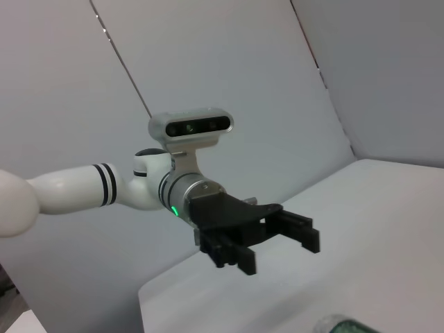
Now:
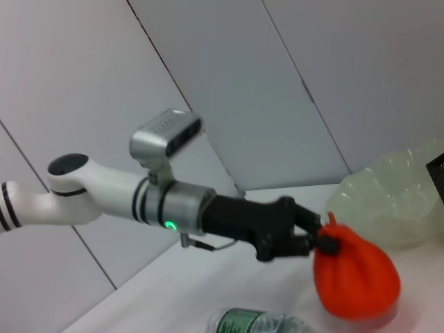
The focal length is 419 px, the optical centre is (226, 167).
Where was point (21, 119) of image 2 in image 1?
[141, 61]
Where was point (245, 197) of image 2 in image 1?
[363, 166]
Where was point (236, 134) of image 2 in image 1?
[365, 95]
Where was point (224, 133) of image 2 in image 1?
[350, 91]
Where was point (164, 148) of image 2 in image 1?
moved
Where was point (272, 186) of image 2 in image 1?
[399, 159]
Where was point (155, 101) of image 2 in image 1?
[276, 49]
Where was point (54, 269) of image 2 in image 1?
[160, 213]
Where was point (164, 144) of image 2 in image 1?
moved
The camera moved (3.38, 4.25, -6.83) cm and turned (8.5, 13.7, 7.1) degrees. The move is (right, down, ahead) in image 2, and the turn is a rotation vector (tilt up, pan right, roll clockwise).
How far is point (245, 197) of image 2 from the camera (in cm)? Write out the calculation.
In image 1: (363, 166)
Lens distortion: small
Corrected for the turn = (363, 166) rotated by (-8.5, -13.7, -7.1) degrees = (262, 217)
Shift in y = 217 - 197 = 20 px
Pixels from centre = 217 - 167 = 50 px
Depth = (focal length × move down - pixels from centre × move ahead) / shift = (419 × 4.25 - 50 × (-6.83)) / 20 = (1780.75 - (-341.5)) / 20 = 2122.25 / 20 = 106.1 cm
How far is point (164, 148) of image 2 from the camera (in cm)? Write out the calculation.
In image 1: it moved, so can't triangulate
Depth by eye ≈ 42.9 cm
